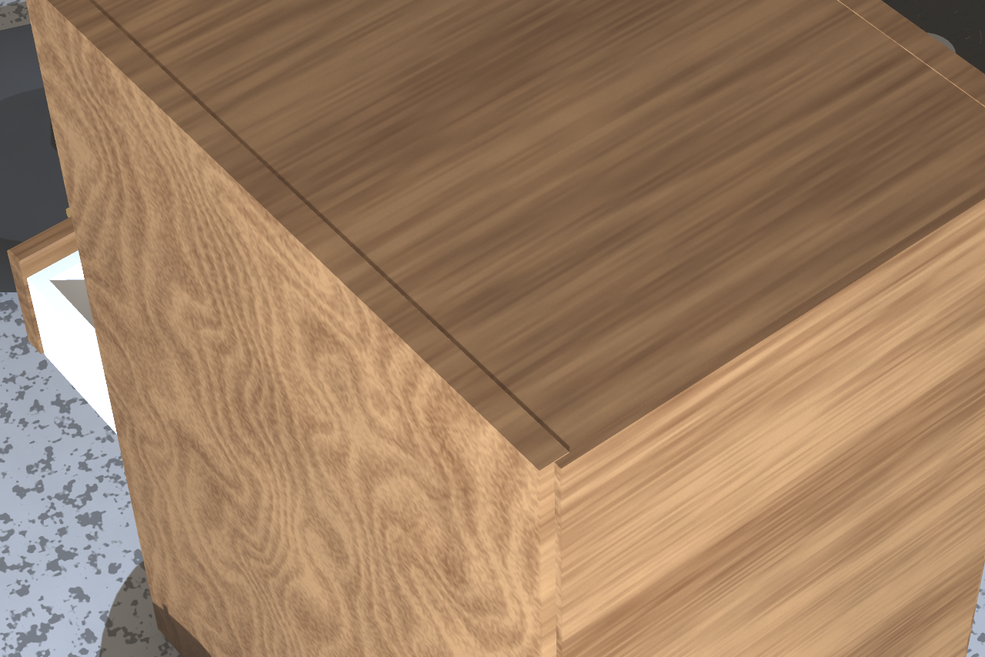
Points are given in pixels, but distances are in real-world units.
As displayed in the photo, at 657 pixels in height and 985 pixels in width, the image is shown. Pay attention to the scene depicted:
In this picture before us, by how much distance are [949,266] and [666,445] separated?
13.2cm

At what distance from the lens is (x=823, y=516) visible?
3.137 feet

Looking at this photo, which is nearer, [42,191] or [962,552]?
[962,552]

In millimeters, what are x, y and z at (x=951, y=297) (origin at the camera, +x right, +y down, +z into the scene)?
(166, -11, 916)

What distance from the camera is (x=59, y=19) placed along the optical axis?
38.20 inches

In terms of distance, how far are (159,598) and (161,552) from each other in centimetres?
5.2

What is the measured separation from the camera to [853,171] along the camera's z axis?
898 millimetres

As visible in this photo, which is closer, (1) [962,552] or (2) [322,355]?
(2) [322,355]

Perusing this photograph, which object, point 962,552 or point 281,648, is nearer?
point 962,552

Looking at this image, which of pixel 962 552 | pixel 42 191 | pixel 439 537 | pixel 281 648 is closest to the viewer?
pixel 439 537

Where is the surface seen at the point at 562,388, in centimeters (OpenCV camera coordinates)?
(2.3, 2.0, 83.3)

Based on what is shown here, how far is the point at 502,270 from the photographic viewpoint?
0.870 m

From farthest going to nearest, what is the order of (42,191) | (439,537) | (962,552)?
(42,191)
(962,552)
(439,537)

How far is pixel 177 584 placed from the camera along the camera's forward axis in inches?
48.41

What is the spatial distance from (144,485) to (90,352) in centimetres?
8.0

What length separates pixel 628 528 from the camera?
2.830ft

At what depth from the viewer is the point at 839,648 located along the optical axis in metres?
1.040

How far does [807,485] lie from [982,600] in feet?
1.317

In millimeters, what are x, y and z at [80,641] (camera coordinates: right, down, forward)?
(-211, 160, 1298)

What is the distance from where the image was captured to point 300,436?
3.213ft

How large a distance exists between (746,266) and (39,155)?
76.3 centimetres

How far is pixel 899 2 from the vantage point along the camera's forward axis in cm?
280.2

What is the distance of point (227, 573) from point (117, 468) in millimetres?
240
